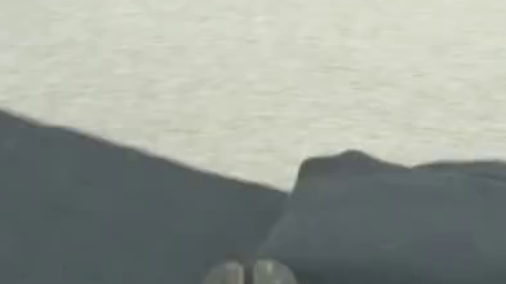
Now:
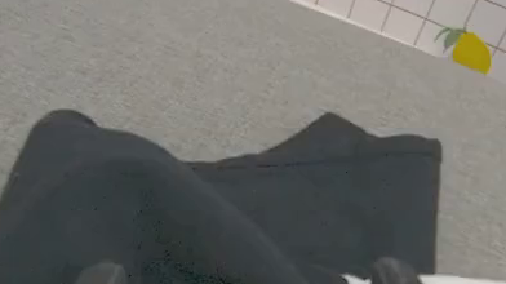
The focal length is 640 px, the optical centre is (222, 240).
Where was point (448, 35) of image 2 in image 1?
out of view
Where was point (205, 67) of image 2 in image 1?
out of view
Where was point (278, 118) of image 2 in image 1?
out of view
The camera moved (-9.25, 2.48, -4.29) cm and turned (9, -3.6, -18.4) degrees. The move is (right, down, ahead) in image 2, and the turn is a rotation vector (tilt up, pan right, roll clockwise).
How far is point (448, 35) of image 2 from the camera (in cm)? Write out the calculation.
In image 1: out of view, so can't triangulate
Depth ≈ 81.3 cm
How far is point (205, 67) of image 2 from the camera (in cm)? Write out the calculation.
In image 1: out of view, so can't triangulate
Depth ≈ 30.0 cm
